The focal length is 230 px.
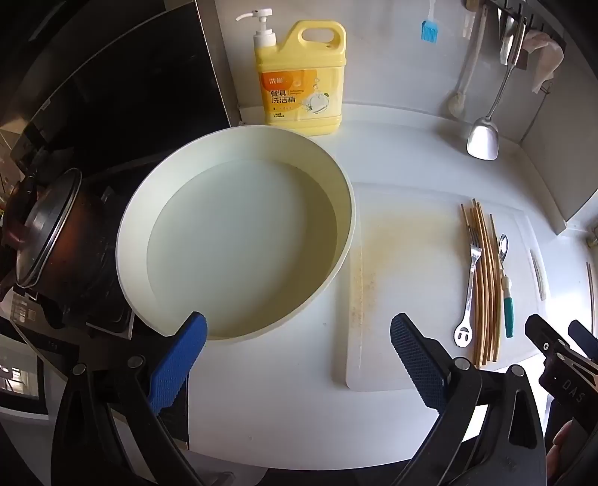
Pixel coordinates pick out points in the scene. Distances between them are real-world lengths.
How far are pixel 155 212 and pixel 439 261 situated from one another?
40.2 cm

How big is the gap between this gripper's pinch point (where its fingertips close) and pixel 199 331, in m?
0.058

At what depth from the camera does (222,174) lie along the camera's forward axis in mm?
321

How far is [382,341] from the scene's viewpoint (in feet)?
0.725

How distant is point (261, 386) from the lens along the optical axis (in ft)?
0.711

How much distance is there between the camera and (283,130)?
278 mm

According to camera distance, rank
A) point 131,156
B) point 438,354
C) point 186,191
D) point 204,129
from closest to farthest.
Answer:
point 438,354 → point 186,191 → point 204,129 → point 131,156

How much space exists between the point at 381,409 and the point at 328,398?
0.196 feet

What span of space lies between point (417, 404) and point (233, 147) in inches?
16.48

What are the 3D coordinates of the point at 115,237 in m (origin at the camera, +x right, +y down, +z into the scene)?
(-0.261, -0.018, 0.249)

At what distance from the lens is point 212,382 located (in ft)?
0.721

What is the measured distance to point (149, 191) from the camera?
0.886ft

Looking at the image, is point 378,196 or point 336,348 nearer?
point 336,348

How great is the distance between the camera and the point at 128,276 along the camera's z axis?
21.2 centimetres

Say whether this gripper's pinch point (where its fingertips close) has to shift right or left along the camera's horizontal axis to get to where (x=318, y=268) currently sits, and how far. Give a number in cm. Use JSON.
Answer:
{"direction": "right", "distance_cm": 2.2}

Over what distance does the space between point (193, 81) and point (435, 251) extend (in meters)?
0.443

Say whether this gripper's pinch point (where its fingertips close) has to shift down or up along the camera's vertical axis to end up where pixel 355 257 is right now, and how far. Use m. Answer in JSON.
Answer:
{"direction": "up", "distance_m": 0.027}

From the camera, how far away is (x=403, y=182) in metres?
0.326

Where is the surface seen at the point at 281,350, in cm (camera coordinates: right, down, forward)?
(-1.9, 11.0, 23.3)

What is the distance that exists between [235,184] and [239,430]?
0.319m

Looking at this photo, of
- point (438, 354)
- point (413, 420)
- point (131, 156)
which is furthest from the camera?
point (131, 156)

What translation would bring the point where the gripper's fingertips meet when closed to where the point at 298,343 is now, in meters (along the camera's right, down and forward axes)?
(0.000, 0.066, 0.105)

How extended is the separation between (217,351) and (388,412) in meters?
0.204

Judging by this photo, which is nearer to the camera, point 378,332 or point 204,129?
point 378,332

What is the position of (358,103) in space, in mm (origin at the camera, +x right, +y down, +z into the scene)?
(120, -294, 381)

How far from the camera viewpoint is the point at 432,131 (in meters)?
0.397
